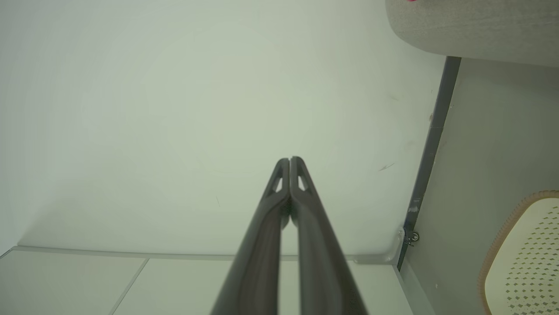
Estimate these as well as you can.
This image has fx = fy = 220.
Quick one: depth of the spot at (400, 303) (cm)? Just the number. 83.8
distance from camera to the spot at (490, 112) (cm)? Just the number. 55.0
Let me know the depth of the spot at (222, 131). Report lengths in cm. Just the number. 78.4
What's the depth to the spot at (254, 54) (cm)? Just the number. 66.4
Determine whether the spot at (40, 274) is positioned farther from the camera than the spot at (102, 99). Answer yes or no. yes
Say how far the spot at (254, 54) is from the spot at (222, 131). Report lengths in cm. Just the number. 28.6
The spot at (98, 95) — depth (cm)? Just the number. 73.4
